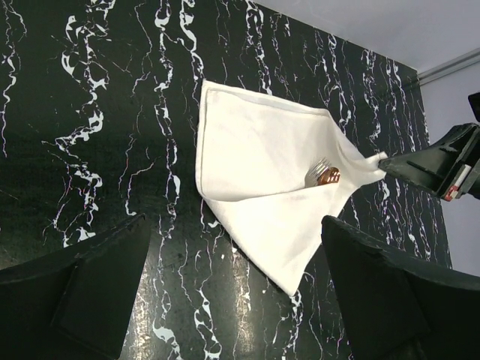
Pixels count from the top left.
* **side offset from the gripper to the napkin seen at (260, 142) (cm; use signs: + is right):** +3.2
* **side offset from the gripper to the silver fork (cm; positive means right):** +13.1
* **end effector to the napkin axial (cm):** 28.4
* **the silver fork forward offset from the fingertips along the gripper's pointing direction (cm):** 27.5
